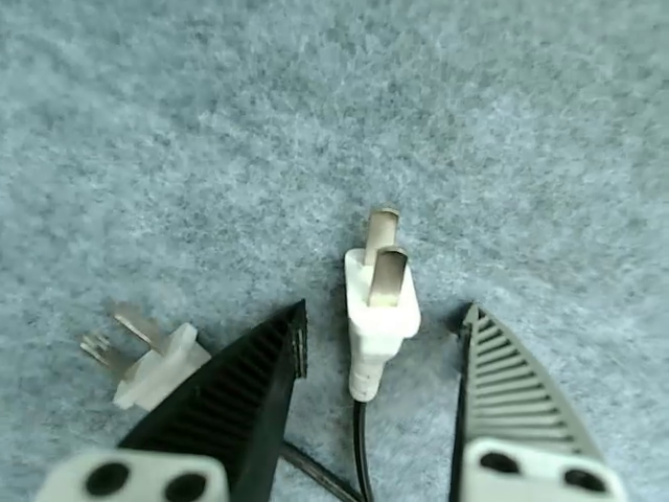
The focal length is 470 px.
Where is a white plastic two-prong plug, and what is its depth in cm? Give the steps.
Location: (382, 300)
Edges: (379, 210), (385, 363)
Size in pixels = sqrt((385 - 379)^2 + (363 - 210)^2) = 153 px
Actual size: about 3.5 cm
Depth = focal length * actual size / size in pixels = 470 * 3.5 / 153 = 10.8 cm
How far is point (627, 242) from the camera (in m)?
0.111
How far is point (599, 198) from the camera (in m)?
0.106
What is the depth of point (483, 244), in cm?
11.2
